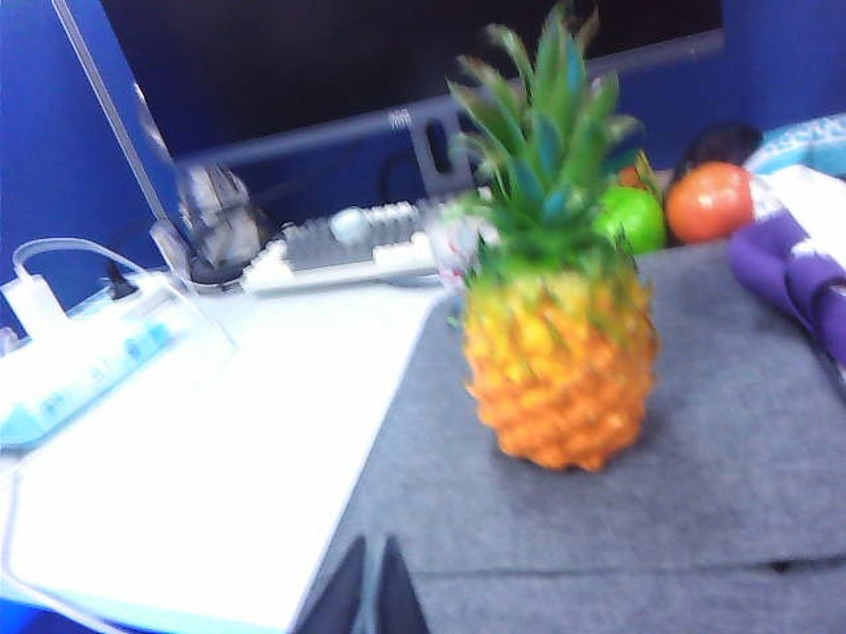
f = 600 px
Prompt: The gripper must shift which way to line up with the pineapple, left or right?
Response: Right.

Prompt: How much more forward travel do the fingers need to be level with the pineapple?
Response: Around 0.177 m.

